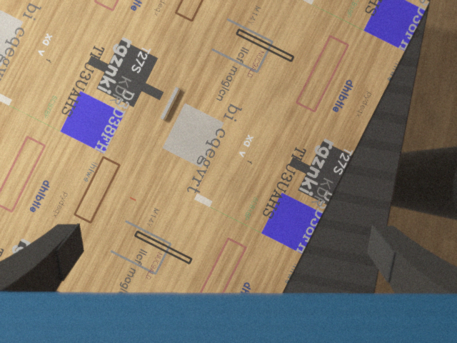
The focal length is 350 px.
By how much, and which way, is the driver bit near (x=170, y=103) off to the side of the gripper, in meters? 0.048 m to the left.
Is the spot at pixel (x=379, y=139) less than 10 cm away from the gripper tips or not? No.
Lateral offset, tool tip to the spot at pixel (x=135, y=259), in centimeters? 8.0 cm to the left.
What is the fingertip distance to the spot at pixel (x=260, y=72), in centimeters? 20.5 cm.
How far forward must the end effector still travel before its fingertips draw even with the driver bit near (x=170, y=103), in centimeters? 18.5 cm.
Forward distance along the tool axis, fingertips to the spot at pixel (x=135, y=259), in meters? 0.142 m.
